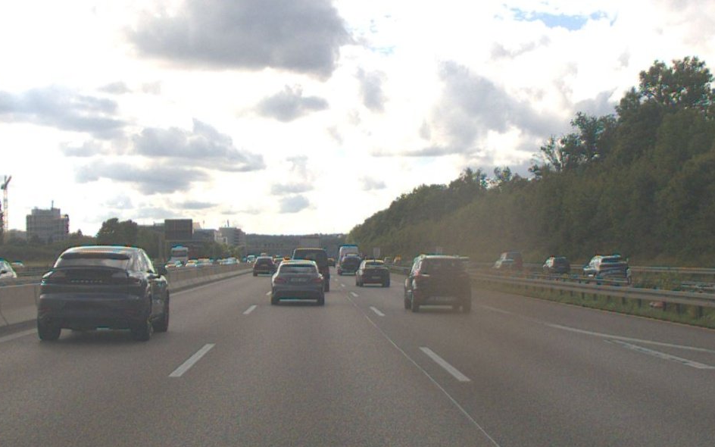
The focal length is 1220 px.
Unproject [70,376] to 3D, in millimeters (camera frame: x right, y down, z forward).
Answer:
(-3583, 1828, 15171)

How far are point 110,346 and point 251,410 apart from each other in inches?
351

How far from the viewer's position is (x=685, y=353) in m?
20.3

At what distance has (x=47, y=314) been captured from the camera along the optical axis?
1970 centimetres

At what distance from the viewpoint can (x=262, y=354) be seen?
1905cm

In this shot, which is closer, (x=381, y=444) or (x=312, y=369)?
(x=381, y=444)

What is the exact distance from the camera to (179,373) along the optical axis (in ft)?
51.9

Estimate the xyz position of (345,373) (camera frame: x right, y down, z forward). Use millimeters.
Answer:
(-164, 1877, 15961)

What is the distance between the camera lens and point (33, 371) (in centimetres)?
1608

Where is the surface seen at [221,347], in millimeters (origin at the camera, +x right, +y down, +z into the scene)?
(-2305, 1997, 20670)

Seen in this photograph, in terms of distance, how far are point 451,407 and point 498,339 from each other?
445 inches

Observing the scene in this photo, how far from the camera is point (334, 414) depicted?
470 inches

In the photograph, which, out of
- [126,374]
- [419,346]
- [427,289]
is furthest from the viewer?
[427,289]

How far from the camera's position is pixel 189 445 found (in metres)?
9.85

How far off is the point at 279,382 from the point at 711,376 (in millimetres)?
5874

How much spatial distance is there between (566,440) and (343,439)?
1.89 meters

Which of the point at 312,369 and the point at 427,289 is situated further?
the point at 427,289

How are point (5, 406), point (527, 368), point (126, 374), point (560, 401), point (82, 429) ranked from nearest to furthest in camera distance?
point (82, 429), point (5, 406), point (560, 401), point (126, 374), point (527, 368)

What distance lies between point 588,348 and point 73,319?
28.9ft

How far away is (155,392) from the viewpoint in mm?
13644

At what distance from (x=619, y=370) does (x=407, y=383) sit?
3569 millimetres

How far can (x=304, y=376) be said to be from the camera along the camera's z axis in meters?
15.6

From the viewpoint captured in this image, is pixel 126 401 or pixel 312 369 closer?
pixel 126 401
